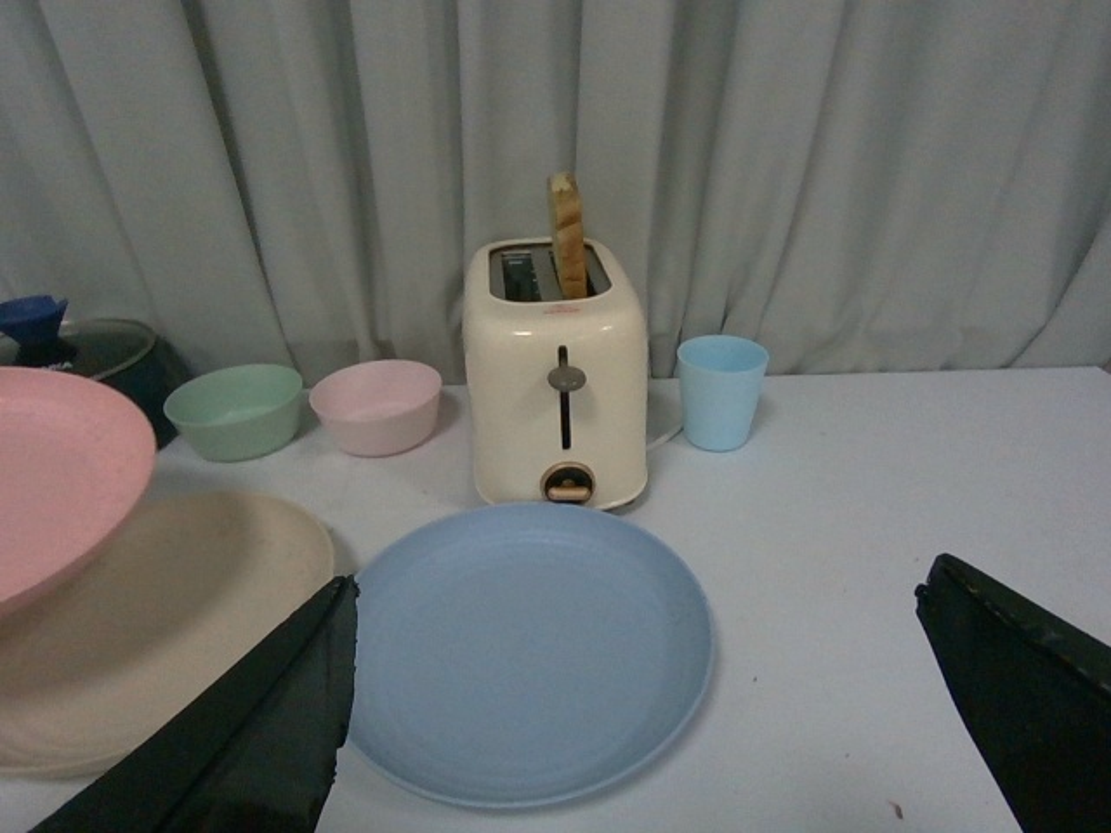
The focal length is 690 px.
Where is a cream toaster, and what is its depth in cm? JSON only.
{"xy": [558, 365], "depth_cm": 46.5}
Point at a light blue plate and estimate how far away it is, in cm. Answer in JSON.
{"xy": [533, 655], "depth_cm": 41.7}
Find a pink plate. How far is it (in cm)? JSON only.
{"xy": [75, 438], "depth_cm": 44.5}
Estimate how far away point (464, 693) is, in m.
0.395
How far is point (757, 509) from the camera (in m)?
0.541
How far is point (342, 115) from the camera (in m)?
0.580
